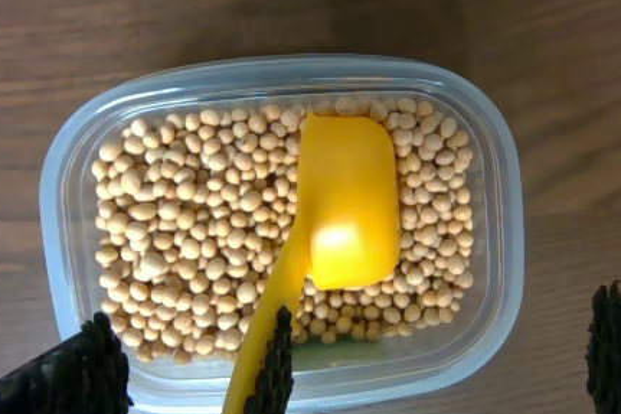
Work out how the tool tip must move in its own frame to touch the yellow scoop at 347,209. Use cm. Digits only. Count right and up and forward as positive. (0.1, 0.0, 6.4)
